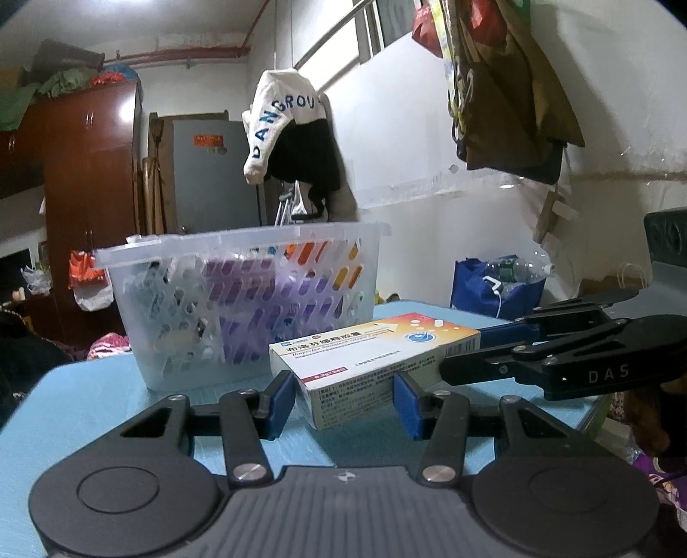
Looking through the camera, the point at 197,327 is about twenty-five centimetres away.
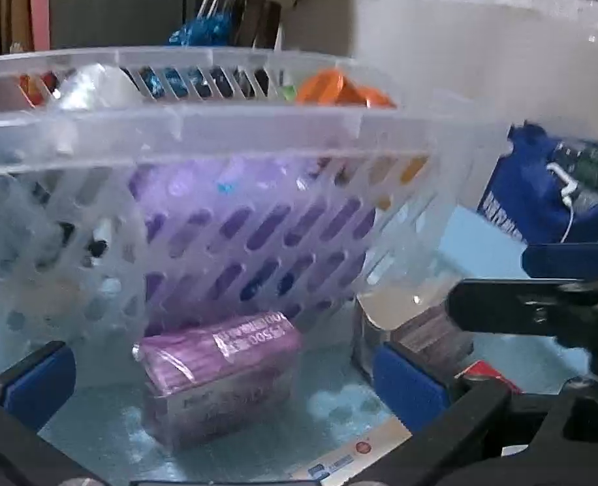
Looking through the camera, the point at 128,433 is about nineteen centimetres away.
